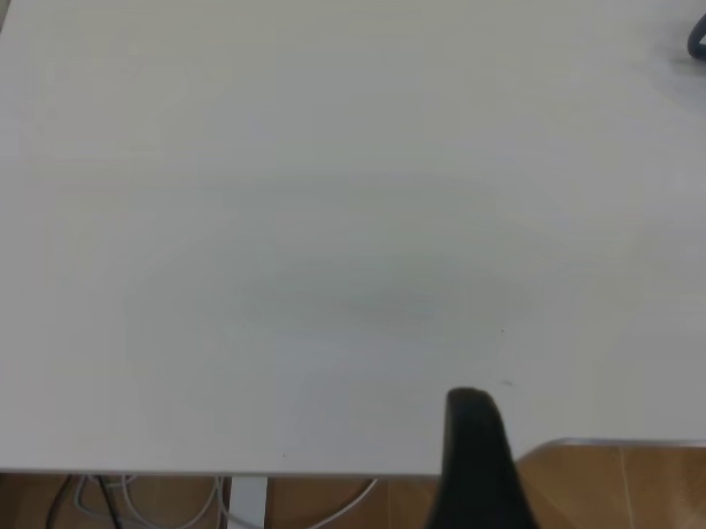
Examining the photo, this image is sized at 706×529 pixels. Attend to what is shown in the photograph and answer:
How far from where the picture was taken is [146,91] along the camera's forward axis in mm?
585

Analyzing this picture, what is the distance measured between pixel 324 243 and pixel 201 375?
0.424 feet

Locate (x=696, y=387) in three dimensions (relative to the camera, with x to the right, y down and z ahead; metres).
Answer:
(0.226, 0.081, 0.466)

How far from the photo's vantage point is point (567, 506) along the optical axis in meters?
1.258

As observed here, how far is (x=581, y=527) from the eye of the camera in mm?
1240

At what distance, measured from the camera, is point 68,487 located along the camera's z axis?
4.162 ft

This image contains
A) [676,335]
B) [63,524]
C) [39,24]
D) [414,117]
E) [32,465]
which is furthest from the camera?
[63,524]

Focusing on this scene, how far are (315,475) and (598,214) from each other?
28.0 cm

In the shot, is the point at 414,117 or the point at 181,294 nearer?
the point at 181,294

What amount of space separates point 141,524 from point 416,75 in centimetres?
99.0

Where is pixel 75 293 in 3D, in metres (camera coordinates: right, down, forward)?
(-0.198, 0.021, 0.505)

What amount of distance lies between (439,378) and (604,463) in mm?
955

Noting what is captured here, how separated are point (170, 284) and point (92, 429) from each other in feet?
0.365

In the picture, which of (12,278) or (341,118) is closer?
(12,278)

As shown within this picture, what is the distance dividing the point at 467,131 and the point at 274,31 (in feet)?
0.625

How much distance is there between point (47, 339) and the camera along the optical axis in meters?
0.491

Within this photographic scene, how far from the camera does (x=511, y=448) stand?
0.449 metres

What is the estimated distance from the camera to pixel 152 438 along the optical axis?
0.458m

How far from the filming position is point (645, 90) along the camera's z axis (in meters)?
0.575

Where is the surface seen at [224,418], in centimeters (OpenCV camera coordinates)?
(-8.5, 10.2, 46.3)

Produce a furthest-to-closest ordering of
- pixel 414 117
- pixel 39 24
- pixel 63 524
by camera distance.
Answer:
1. pixel 63 524
2. pixel 39 24
3. pixel 414 117

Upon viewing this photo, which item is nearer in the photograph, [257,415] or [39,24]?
[257,415]

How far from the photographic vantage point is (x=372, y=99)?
1.894 ft
